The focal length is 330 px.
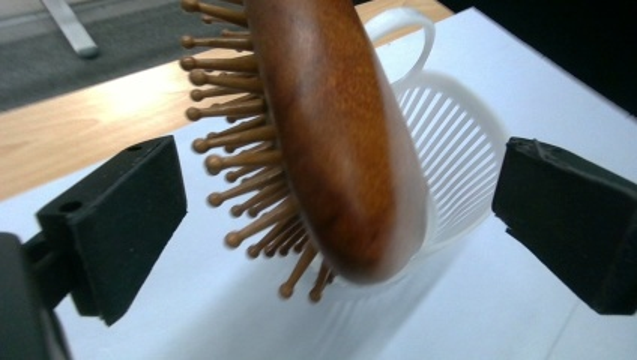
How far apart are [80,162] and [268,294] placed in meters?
0.18

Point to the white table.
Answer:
(489,315)

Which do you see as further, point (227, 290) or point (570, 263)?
point (227, 290)

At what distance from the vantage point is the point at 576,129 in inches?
14.60

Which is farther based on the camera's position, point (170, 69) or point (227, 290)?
point (170, 69)

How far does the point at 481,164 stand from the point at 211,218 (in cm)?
18.4

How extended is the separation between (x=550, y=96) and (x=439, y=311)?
1.077 ft

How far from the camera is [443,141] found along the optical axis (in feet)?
0.76

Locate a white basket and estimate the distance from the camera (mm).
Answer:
[457, 150], 224 mm

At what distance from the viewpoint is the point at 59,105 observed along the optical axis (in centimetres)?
27.3

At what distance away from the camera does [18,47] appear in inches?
42.33

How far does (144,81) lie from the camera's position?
12.03 inches

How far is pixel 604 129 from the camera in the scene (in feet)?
1.25

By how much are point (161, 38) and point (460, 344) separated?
4.648ft

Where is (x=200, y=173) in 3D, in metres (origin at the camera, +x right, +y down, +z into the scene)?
(-0.090, -0.005, 0.247)

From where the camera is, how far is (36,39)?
1108mm

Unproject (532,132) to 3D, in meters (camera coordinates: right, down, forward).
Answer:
(0.233, -0.052, 0.353)

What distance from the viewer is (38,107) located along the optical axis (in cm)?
26.9

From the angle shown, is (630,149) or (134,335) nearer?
(134,335)
